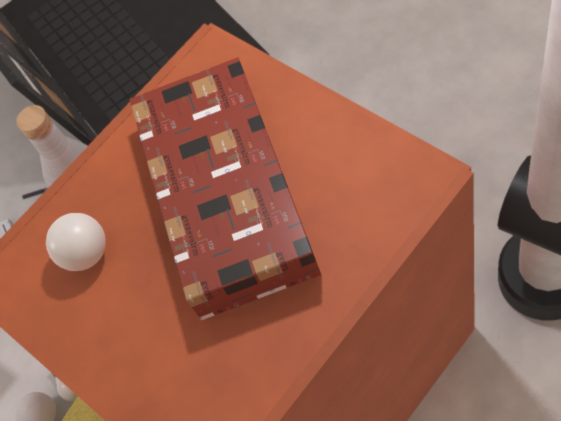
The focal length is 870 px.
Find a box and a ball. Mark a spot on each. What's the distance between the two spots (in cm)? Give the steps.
Box: at (221, 190), depth ~ 61.8 cm
Ball: at (75, 241), depth ~ 62.1 cm
Offset in the image plane ~ 11.0 cm
Depth offset = 62.1 - 61.8 = 0.3 cm
Total distance = sqrt(offset in the image plane**2 + depth offset**2) = sqrt(11.0**2 + 0.3**2) = 11.0 cm
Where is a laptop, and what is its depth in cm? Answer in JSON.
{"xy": [97, 52], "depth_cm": 117.6}
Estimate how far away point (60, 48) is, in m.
1.19
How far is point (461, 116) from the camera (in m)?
1.03
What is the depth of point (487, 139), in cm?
101.0
